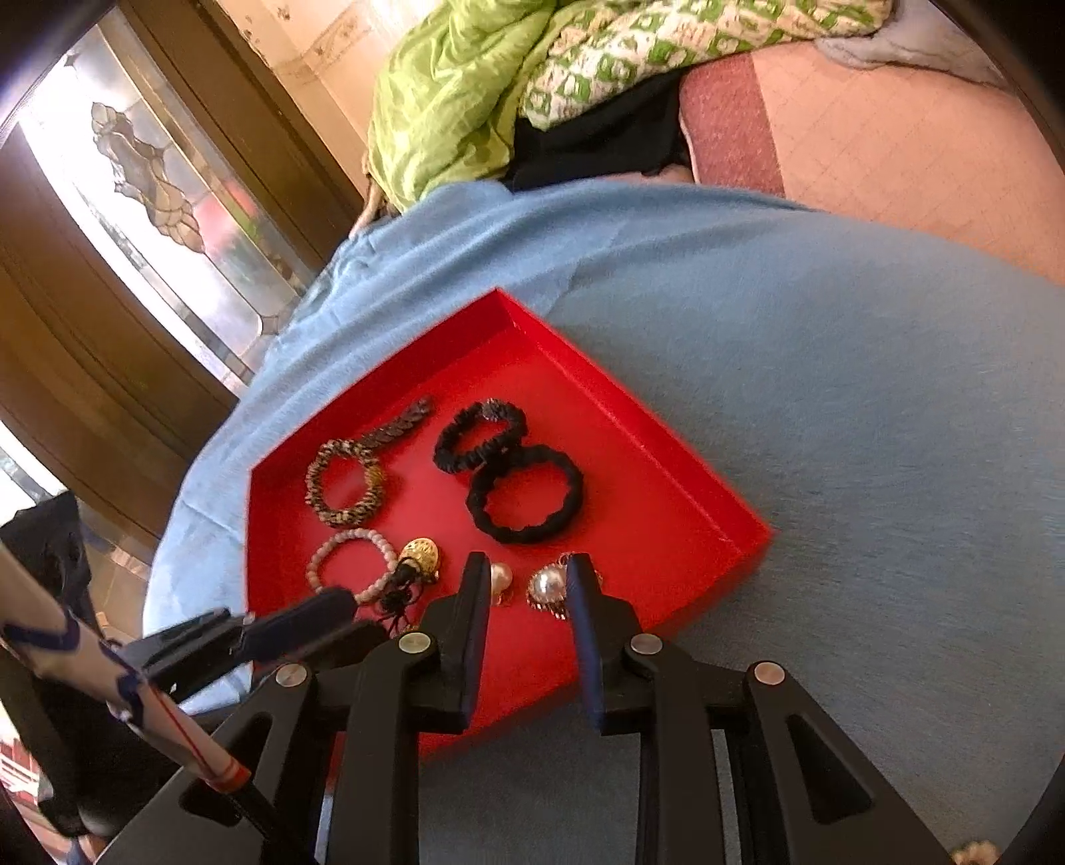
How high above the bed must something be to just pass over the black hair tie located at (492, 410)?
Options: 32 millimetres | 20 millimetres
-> 20 millimetres
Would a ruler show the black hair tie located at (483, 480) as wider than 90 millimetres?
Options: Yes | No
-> No
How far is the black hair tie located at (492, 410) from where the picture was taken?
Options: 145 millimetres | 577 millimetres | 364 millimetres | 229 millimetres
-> 229 millimetres
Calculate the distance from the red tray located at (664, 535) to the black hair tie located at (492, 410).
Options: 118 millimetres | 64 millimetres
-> 118 millimetres
